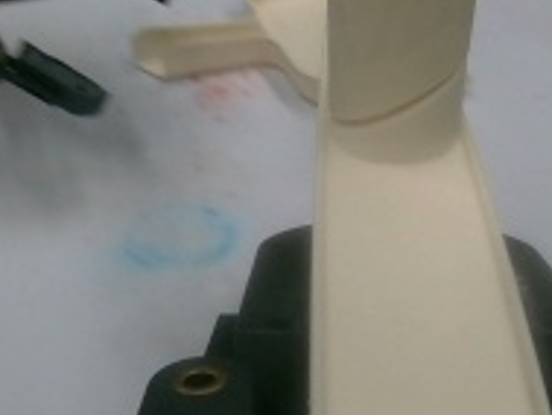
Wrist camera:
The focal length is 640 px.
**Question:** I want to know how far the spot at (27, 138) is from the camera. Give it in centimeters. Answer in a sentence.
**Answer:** From where the picture was taken, the spot at (27, 138) is about 36.1 centimeters away.

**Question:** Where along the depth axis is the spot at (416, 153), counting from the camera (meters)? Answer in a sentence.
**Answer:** The spot at (416, 153) is at a depth of 0.104 meters.

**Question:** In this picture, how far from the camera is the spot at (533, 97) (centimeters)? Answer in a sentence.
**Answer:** Relative to the camera, the spot at (533, 97) sits at a depth of 38.5 centimeters.

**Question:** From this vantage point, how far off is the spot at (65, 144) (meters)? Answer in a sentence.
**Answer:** The camera is separated from the spot at (65, 144) by 0.356 meters.

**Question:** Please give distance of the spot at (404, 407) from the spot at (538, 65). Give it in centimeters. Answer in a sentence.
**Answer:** The spot at (538, 65) lies at a distance from the spot at (404, 407) of about 39.8 centimeters.

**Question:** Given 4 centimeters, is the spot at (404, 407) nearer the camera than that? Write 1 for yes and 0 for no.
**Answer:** 0

